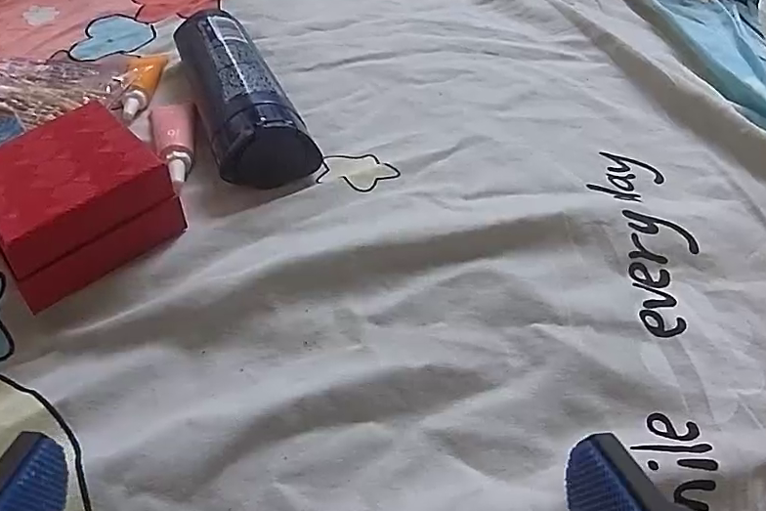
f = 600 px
Question: Compared with the red box at pixel (x=71, y=199), which side is the dark blue bottle on in the image, left or right?
Options: left | right
Answer: right

Question: So the gripper opens to 0.06 metres. Is the dark blue bottle narrow enough for it?
Options: No | Yes
Answer: Yes

